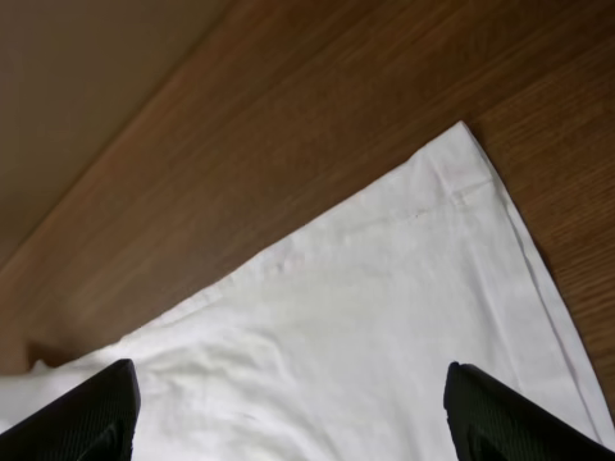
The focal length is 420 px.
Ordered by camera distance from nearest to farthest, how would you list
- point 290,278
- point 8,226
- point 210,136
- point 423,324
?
point 423,324, point 290,278, point 210,136, point 8,226

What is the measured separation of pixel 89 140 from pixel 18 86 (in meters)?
0.100

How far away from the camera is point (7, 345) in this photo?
56.5cm

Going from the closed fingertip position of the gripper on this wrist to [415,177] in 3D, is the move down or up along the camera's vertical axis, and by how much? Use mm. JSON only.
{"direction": "up", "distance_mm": 68}

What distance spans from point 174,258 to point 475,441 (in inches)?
13.57

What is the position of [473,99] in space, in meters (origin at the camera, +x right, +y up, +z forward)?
(0.101, 0.080, 0.254)

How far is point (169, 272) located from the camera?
1.281 ft

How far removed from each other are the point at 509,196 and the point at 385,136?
0.297ft

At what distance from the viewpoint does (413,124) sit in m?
0.274

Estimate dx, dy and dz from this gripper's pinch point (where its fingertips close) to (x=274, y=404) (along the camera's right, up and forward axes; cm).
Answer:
(-2.2, -9.1, 20.6)

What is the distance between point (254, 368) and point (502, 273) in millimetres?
190

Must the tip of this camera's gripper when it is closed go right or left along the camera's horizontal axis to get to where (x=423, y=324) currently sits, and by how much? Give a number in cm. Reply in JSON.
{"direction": "right", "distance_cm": 7.1}

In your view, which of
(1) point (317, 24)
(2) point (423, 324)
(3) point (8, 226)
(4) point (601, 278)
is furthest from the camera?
(3) point (8, 226)

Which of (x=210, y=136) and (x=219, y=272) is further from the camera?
(x=210, y=136)

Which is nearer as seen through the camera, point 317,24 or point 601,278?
point 601,278

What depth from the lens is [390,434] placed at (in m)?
0.251

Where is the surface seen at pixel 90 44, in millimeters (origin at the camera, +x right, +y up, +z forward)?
(-199, 171, 375)

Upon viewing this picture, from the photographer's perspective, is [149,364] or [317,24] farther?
[149,364]

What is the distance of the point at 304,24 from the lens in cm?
34.1

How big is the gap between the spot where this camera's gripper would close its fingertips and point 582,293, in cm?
17.9

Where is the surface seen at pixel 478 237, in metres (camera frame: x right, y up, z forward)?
(0.098, -0.004, 0.240)

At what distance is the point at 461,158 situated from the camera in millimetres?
251

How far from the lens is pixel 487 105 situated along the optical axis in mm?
248

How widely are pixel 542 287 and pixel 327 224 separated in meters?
0.140

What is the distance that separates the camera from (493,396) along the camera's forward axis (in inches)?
2.96

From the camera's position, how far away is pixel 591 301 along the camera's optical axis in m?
0.205

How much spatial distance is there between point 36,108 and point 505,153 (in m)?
0.428
